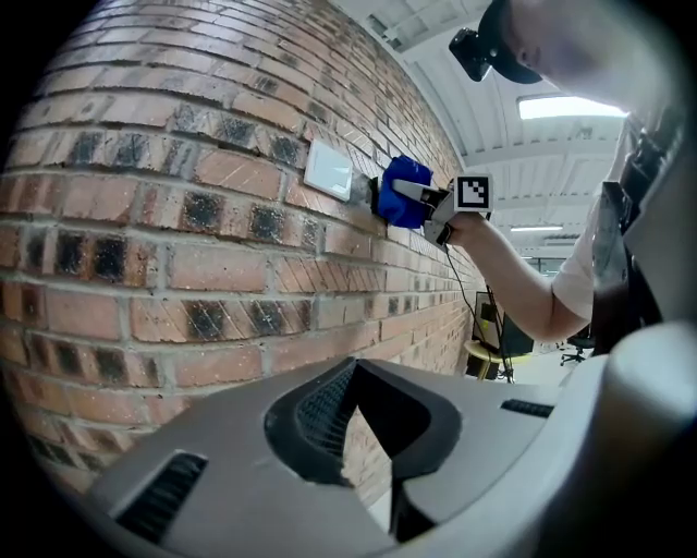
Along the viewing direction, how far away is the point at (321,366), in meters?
0.094 meters from the camera.
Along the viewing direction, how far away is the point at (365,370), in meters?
0.091 meters from the camera.
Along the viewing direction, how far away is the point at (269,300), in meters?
0.202 meters from the camera.
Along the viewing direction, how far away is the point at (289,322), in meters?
0.222 meters from the camera.
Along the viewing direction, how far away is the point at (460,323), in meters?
1.127 meters from the camera.
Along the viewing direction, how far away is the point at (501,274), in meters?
0.238 meters from the camera.
